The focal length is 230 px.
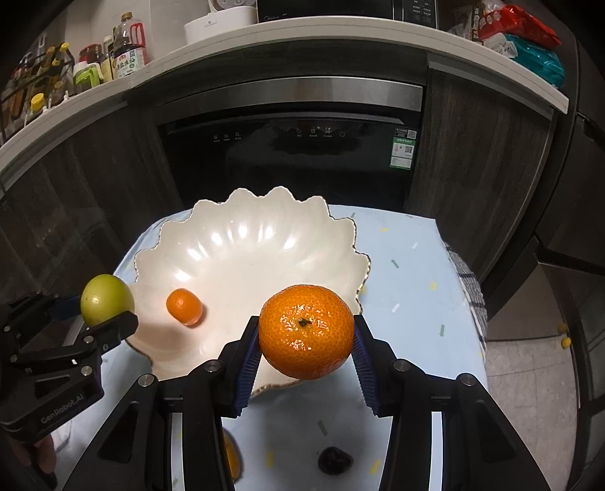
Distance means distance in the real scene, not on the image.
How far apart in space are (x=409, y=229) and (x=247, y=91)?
0.383 meters

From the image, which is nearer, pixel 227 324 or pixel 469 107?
pixel 227 324

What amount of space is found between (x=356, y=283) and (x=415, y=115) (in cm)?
33.3

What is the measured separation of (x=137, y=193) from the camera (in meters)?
0.461

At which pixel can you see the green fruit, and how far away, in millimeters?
(107,299), 115 millimeters

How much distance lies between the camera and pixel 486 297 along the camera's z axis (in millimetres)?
559

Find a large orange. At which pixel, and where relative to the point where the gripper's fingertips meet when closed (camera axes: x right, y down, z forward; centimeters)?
(307, 331), offset (0.0, -0.8, -3.8)

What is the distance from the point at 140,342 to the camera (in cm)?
18.0

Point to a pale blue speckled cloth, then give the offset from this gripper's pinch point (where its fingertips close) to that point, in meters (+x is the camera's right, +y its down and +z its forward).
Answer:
(408, 287), offset (0.130, -0.001, 0.147)

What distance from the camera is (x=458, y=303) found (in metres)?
0.245

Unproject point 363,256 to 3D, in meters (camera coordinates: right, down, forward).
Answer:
(0.059, -0.003, 0.231)

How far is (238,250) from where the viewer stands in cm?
32.7

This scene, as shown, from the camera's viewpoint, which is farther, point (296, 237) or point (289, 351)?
point (296, 237)

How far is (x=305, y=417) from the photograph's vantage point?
0.185 metres

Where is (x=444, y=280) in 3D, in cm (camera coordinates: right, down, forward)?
(18.5, 2.8, 27.3)

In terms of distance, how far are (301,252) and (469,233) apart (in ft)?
1.467

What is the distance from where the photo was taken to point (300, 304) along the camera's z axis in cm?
9.9

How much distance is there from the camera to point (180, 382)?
0.066m

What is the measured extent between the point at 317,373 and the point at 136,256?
0.276 meters

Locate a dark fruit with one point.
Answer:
(335,460)

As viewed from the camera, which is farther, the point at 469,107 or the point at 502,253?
the point at 502,253
